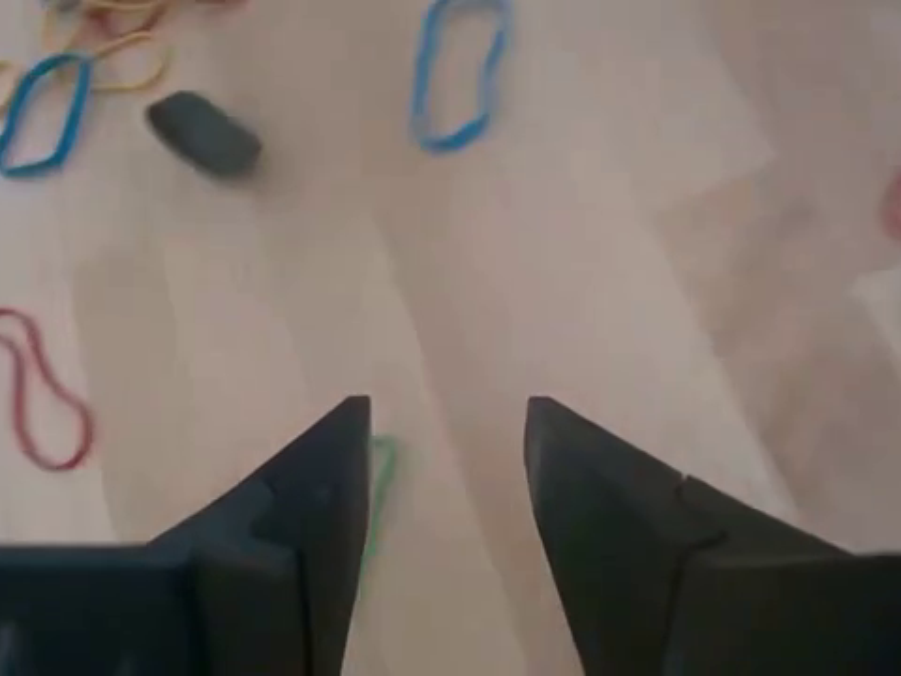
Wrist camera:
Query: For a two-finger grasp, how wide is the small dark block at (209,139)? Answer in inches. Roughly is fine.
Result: Around 1 inch
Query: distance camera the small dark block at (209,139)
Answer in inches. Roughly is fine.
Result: Around 10 inches
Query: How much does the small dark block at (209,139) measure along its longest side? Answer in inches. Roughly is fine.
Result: Around 2 inches
